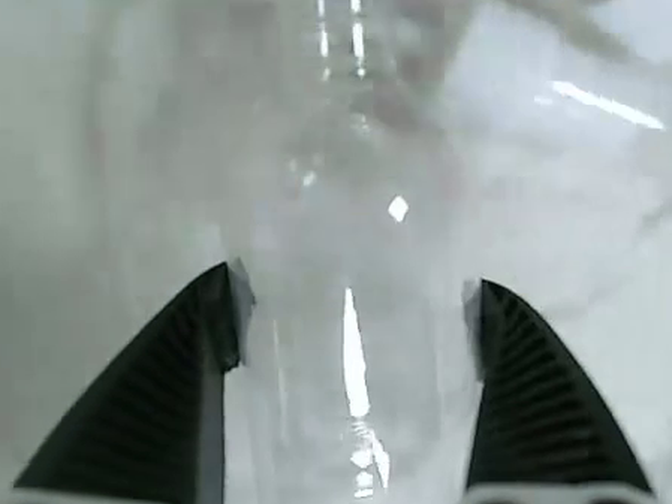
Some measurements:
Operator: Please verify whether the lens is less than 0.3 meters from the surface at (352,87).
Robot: Yes
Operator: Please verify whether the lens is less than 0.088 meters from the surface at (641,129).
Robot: No
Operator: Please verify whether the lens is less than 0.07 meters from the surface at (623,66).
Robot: No
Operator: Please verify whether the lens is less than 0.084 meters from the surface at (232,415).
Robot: No
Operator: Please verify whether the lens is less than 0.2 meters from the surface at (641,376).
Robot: Yes
